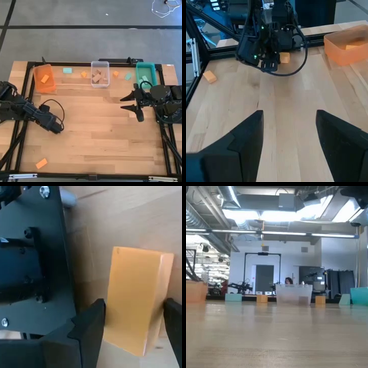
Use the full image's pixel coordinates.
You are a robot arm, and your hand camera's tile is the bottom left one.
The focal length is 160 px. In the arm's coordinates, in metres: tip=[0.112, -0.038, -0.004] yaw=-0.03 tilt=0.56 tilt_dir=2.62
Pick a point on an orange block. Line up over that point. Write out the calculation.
Orange block: at (137, 302)
Going straight down, the gripper lands at: (131, 307)
Error right in the picture ≈ 0.007 m
Error up in the picture ≈ 0.005 m
Picture right, in the arm's axes = (cos(yaw), sin(yaw)) = (cos(-0.03), sin(-0.03)) = (1.000, -0.030)
Picture up, in the arm's axes = (-sin(yaw), cos(yaw)) = (0.030, 1.000)
Move = error right × picture right + error up × picture up = 0.007 × (1.000, -0.030) + 0.005 × (0.030, 1.000) = (0.007, 0.005) m
Goal = tip + move = (0.112, -0.038) + (0.007, 0.005) = (0.119, -0.033) m
Distance to move = √(0.007² + 0.005²) = 0.009 m
Already lined up (within 0.02 m)? 0.009 < 0.02, so yes
